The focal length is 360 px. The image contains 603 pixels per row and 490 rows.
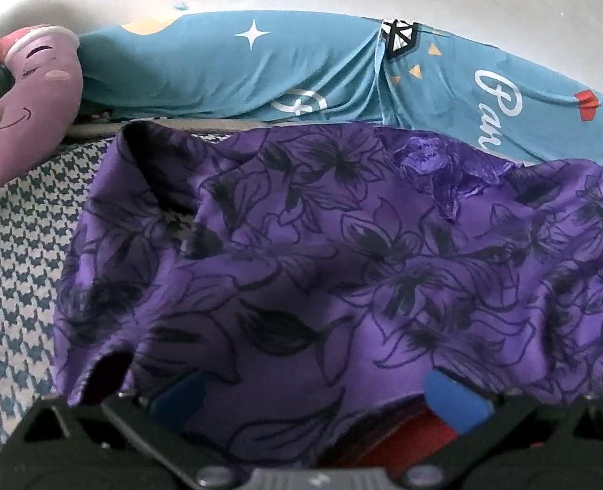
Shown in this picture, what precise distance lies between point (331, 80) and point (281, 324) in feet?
1.244

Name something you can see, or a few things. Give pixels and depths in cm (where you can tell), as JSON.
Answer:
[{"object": "teal printed bolster", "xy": [263, 69], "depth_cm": 45.6}, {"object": "lilac plush toy", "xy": [34, 101]}, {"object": "red cloth", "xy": [407, 431]}]

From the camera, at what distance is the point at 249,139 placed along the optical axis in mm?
336

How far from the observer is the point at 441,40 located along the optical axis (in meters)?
0.423

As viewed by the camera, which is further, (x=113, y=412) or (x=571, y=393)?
(x=571, y=393)

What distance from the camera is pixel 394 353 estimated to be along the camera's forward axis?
194 millimetres

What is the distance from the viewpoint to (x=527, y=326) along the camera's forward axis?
0.207m

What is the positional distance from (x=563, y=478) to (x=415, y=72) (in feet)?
1.638

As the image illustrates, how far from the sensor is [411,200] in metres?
0.317

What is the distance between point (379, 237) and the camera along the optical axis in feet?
0.920

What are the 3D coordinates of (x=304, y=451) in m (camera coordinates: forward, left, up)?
(0.149, 0.000, -0.097)

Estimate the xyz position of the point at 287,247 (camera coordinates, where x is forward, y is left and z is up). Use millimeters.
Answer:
(247, 10, -2)

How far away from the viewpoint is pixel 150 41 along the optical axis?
45.0 centimetres

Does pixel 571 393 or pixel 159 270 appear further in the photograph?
pixel 159 270

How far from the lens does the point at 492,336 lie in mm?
207

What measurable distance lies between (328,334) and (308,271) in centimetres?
4.3

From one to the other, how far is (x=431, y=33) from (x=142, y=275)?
18.98 inches

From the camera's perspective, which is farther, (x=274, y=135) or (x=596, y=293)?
(x=274, y=135)
